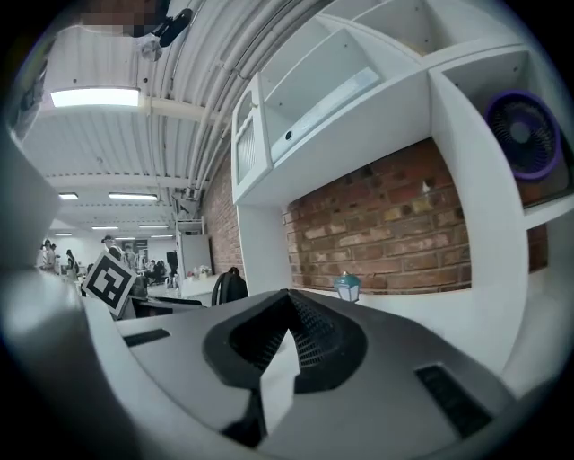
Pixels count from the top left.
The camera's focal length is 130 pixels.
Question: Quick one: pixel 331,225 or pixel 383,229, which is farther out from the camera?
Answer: pixel 331,225

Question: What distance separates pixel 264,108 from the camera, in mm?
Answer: 425 millimetres

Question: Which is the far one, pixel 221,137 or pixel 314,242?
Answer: pixel 221,137

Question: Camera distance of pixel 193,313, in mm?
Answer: 62 millimetres

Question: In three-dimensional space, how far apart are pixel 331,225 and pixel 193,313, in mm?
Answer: 591 millimetres

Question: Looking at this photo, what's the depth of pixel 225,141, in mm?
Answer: 1697 millimetres

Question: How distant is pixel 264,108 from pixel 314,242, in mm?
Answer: 630 millimetres

